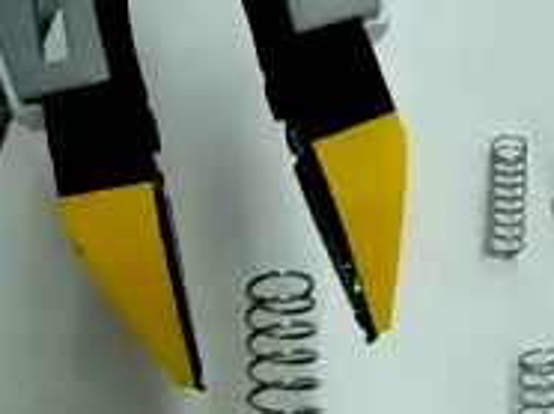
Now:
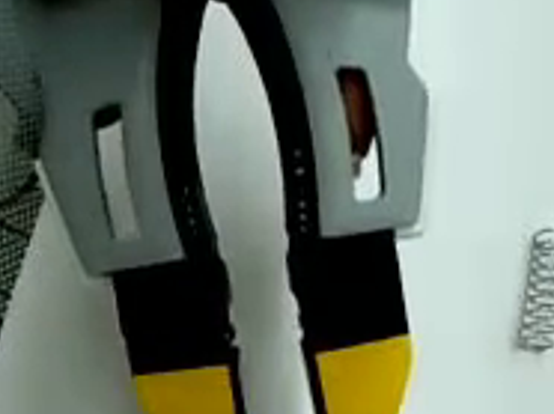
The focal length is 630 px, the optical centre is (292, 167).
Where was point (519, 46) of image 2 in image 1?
out of view
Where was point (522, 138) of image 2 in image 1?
[472, 62]
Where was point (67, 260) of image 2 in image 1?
[23, 203]
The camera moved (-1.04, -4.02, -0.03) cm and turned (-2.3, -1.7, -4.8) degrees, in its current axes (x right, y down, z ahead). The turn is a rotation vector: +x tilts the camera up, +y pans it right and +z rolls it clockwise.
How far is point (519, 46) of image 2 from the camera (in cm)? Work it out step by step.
Match in image 1: out of view, so can't triangulate
Depth ≈ 32.3 cm
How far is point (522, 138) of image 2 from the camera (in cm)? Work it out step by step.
Match in image 1: (472, 62)
Lens distortion: too large to triangulate
Depth ≈ 28.7 cm
